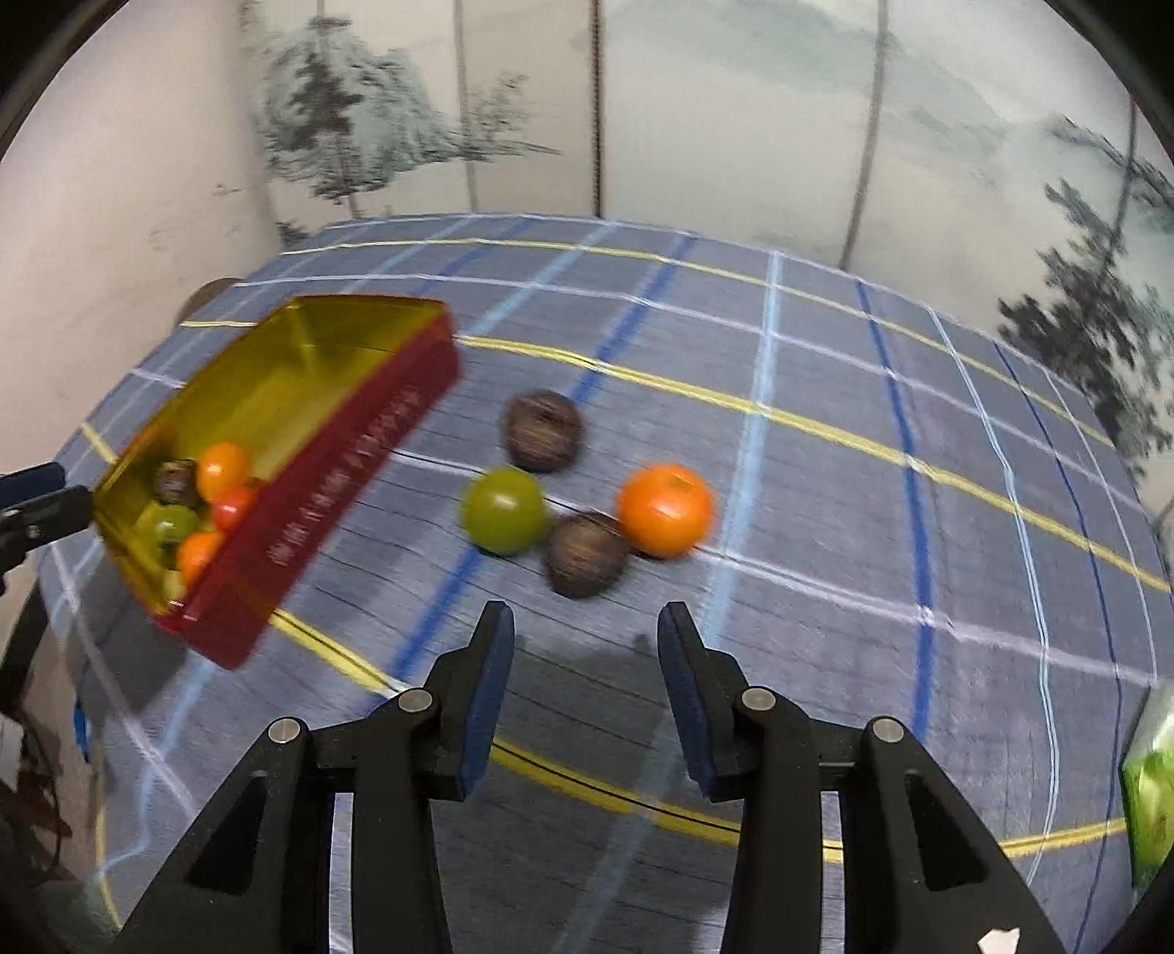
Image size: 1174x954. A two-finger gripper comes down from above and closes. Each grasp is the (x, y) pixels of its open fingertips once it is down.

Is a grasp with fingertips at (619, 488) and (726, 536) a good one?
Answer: Yes

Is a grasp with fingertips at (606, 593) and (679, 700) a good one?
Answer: No

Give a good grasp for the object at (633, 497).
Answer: [[458, 518], [646, 583]]

